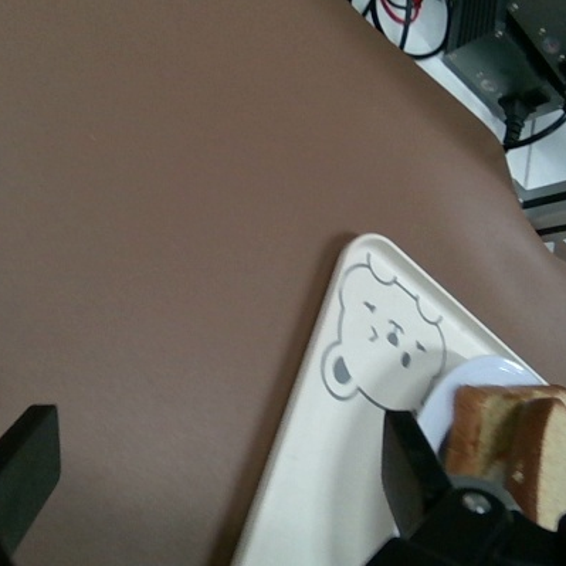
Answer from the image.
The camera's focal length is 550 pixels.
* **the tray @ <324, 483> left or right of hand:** right
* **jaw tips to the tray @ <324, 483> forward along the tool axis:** 144 mm
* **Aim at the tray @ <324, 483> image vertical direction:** down
